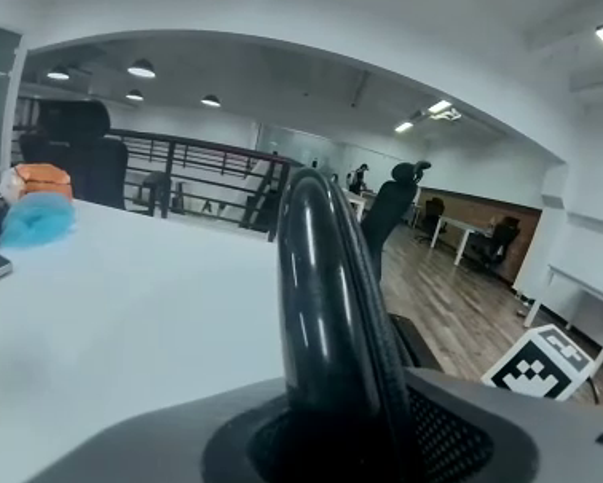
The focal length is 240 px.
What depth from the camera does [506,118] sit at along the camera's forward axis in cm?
202.2

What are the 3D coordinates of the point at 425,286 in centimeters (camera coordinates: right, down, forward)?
(143.0, 53.2, 253.1)

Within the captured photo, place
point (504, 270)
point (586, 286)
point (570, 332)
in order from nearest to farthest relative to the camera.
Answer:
point (586, 286) → point (570, 332) → point (504, 270)

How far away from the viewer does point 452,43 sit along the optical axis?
1893 mm

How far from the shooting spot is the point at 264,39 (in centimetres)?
217.6

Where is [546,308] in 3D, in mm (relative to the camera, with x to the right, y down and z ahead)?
(3454, 985, 2250)

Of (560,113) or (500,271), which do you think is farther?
(500,271)

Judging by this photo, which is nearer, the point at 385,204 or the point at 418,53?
the point at 385,204

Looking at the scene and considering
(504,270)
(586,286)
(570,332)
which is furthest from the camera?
(504,270)

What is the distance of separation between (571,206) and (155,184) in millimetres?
4601

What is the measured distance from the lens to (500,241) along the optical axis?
3093 millimetres

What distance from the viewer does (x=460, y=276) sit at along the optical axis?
314.0 cm

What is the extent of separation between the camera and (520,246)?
289.8cm

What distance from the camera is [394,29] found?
195.1cm

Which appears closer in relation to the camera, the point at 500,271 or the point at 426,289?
the point at 426,289

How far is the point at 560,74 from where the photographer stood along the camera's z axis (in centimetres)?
165.2

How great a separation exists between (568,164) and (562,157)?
0.525ft

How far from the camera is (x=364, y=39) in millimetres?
2031

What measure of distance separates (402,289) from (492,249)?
226.8 cm

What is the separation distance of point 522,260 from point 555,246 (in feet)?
2.199

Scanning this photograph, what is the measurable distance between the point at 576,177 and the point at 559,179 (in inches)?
11.67

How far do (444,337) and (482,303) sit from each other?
4.269 feet

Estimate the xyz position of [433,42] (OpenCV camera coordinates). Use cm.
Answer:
(128.6, -222.8, 192.8)
